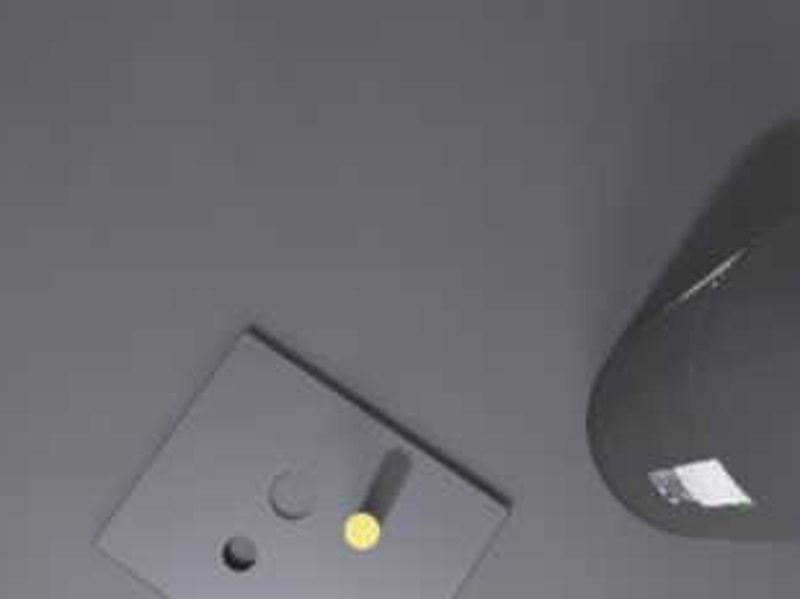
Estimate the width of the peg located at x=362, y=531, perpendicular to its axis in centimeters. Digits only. 0.7
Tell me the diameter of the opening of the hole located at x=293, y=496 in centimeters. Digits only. 1.2
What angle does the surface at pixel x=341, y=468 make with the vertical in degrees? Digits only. 90
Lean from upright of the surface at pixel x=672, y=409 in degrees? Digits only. 0
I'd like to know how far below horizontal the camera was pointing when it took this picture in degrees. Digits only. 78
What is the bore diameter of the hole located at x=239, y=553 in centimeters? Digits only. 0.9
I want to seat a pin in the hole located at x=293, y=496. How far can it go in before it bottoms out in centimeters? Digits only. 0.4
